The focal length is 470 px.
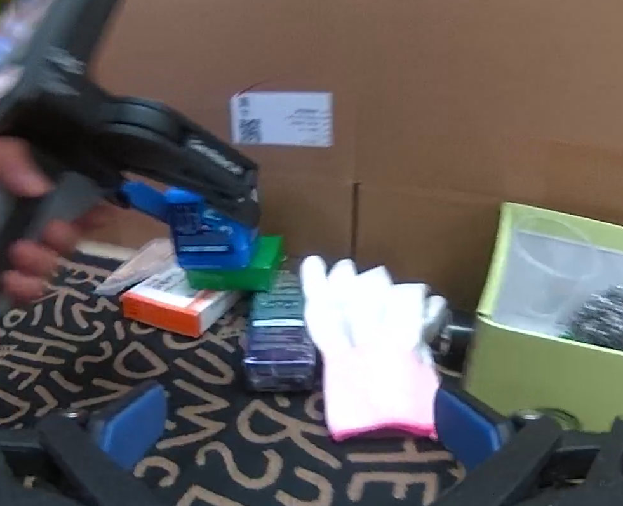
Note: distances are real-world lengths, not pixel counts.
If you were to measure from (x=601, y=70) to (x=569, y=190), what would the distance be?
0.294 feet

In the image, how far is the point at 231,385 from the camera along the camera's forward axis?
27.6 cm

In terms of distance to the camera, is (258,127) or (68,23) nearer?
(68,23)

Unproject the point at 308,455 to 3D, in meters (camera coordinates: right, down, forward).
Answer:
(-0.001, 0.104, 0.230)

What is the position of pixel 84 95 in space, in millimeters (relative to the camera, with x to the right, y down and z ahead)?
(-86, -61, 161)

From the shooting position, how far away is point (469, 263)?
1.151 ft

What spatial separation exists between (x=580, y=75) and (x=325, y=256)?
0.240 meters

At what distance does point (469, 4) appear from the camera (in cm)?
27.2

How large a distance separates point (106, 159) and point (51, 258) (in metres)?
0.052

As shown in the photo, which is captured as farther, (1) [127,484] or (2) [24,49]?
(2) [24,49]

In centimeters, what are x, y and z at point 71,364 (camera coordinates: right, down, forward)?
(-15.9, 7.3, 28.3)

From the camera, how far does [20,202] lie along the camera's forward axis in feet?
0.537

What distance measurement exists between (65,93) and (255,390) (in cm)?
19.0

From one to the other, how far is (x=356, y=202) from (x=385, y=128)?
0.061m

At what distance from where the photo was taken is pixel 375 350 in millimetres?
273

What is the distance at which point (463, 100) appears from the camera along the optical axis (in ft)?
0.991

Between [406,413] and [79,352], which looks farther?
[79,352]

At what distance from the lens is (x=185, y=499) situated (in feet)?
0.657

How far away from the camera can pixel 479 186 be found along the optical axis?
32.4cm

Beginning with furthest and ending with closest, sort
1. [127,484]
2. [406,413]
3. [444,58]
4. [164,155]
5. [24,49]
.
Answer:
[444,58] > [406,413] > [164,155] > [24,49] > [127,484]

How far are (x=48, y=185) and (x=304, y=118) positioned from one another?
0.688ft

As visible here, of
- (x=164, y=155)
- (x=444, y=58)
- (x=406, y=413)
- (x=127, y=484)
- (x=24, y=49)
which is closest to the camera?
(x=127, y=484)

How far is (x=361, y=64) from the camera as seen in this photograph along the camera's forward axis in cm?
31.3
